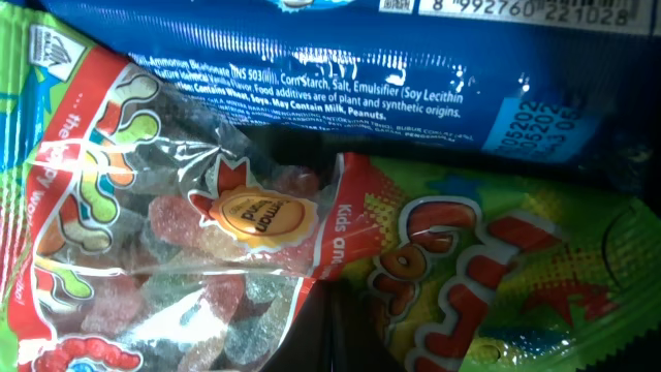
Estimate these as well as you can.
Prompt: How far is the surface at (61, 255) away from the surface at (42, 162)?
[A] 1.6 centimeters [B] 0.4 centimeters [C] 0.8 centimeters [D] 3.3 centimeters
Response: D

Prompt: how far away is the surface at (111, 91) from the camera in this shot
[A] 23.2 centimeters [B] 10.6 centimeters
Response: B

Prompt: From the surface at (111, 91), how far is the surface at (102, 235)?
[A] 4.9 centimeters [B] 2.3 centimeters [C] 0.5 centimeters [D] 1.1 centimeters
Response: A

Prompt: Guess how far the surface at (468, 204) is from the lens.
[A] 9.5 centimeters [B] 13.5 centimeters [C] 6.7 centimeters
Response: A

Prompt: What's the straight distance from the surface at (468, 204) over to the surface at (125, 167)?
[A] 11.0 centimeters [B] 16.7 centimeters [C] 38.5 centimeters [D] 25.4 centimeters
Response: A

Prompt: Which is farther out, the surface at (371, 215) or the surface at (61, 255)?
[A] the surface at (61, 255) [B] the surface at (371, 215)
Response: A

